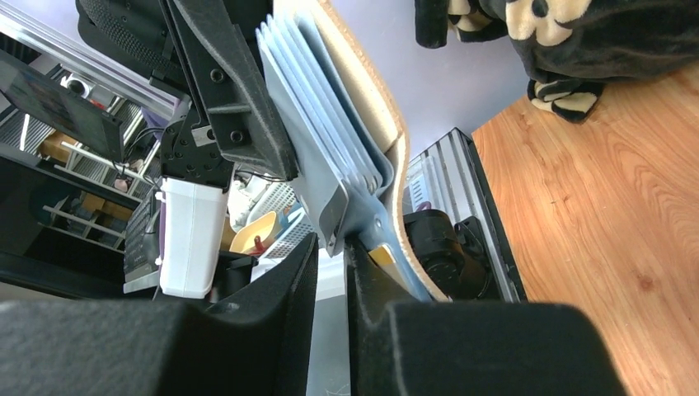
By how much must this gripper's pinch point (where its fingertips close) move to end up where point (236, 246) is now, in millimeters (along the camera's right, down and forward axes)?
(-311, 127, 880)

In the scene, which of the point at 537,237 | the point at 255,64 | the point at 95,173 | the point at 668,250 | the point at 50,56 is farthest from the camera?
the point at 95,173

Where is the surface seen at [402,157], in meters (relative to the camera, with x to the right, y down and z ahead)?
(0.017, -0.011, 0.107)

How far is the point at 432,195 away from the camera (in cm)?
64.5

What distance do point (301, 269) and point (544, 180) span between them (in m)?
0.47

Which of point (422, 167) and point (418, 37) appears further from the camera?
point (422, 167)

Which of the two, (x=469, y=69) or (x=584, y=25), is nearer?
(x=584, y=25)

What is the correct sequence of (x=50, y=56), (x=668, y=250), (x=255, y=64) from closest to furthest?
(x=255, y=64)
(x=668, y=250)
(x=50, y=56)

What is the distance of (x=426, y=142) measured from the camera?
706mm

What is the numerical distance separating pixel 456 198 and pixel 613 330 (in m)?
0.29

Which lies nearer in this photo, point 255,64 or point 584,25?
point 255,64

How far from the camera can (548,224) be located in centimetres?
44.7

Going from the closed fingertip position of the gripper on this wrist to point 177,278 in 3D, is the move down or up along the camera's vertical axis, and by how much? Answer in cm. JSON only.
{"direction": "down", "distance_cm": 7.1}

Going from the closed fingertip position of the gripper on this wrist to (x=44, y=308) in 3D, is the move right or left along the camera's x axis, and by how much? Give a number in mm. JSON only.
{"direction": "left", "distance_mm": 23}

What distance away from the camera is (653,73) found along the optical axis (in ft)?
1.29

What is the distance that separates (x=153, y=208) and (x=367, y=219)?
581 millimetres

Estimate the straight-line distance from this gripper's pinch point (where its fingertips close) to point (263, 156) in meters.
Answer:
0.05

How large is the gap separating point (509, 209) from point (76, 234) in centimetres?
477.7

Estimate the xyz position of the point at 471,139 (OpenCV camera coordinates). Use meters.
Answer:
(0.242, -0.110, 0.686)

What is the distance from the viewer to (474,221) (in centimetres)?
53.5

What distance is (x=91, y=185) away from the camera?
12.423 ft

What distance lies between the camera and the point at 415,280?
11.8 cm

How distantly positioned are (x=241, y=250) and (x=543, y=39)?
855mm

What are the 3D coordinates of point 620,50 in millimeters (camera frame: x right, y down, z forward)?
(283, -150, 362)

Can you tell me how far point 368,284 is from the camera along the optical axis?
9.1cm

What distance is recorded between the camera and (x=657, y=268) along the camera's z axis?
1.117 ft

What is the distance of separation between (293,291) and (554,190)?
0.47m
